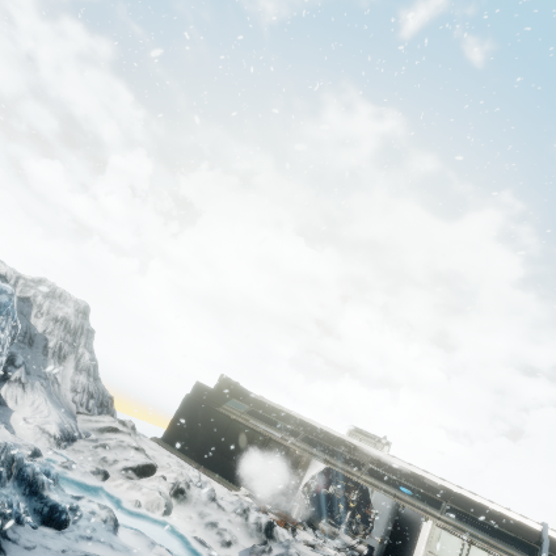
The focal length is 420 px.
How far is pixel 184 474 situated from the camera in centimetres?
1722

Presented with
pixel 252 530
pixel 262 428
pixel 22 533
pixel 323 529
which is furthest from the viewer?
pixel 323 529

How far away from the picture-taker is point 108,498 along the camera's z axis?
559 inches

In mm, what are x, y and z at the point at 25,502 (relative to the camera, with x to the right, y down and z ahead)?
(-5477, 4929, 9514)

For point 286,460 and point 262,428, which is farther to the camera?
point 262,428

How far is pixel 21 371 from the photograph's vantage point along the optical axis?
60.0ft

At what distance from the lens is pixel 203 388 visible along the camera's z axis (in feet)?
83.1

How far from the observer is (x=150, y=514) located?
558 inches

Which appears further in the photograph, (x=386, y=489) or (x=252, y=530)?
(x=386, y=489)

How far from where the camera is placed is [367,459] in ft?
68.4

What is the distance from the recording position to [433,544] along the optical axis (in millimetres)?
16140

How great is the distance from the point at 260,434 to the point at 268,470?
5.72ft

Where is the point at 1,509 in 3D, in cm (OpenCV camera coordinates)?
(-523, 442, 832)

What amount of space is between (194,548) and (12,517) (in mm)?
6465

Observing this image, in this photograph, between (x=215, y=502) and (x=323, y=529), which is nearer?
(x=215, y=502)

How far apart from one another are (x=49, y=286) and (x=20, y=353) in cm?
515

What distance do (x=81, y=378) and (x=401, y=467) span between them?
1669cm

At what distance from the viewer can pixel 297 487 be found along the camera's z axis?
19066 mm

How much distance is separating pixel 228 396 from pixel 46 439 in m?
10.4

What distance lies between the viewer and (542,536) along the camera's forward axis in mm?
16503

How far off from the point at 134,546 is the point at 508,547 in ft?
44.9

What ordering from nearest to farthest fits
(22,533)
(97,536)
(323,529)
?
(22,533) < (97,536) < (323,529)

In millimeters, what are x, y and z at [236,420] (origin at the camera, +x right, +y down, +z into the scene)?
(-2095, 7537, 22342)
